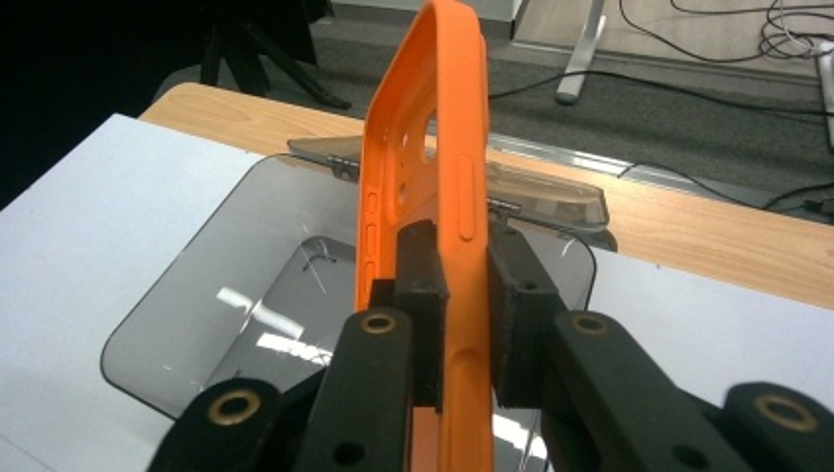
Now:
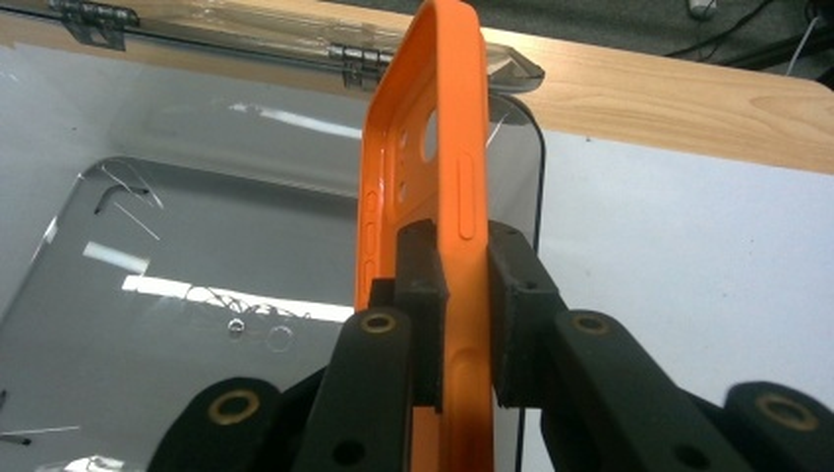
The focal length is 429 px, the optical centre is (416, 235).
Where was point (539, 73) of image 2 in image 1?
[605, 221]
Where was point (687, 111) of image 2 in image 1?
[759, 253]
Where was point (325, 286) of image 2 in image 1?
hidden
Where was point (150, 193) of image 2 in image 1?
[337, 262]
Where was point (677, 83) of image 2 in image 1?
[752, 229]
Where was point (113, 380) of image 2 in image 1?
[298, 378]
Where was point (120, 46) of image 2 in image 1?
[356, 181]
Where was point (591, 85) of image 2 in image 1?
[670, 223]
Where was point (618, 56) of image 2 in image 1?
[698, 202]
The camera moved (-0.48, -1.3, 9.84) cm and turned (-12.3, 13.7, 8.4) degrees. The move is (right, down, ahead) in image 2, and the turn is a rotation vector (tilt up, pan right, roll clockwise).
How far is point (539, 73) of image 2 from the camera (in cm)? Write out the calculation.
In image 1: (605, 221)
Lens distortion: small
Without the rotation = (605, 221) rotated by (12.3, -13.7, -8.4) degrees = (486, 111)
Parallax in x = 486 - 539 = -53 px
Pixels from centre = 486 - 416 = 70 px
Depth = (focal length * move right - pixels from centre * move ahead) / parallax = (429 * (-0.48) - 70 * 9.84) / (-53) = (-205.92 - 688.8) / (-53) = -894.72 / (-53) = 16.9 cm
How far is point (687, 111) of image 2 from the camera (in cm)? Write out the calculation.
In image 1: (759, 253)
Lens distortion: small
Without the rotation = (759, 253) rotated by (12.3, -13.7, -8.4) degrees = (614, 126)
Parallax in x = 614 - 687 = -73 px
Pixels from centre = 614 - 416 = 198 px
Depth = (focal length * move right - pixels from centre * move ahead) / parallax = (429 * (-0.48) - 198 * 9.84) / (-73) = (-205.92 - 1948.32) / (-73) = -2154.24 / (-73) = 29.5 cm
